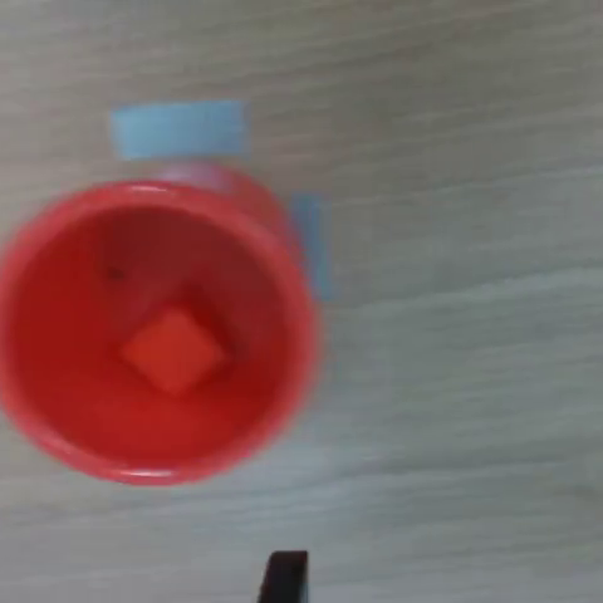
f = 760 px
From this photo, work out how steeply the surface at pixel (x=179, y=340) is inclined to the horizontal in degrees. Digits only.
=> 1
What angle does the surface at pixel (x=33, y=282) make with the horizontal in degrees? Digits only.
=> 83
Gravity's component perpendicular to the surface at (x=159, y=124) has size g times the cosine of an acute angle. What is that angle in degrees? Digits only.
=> 0
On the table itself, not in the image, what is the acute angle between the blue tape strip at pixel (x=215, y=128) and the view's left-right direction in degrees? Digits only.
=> 4
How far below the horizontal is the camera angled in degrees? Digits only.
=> 68
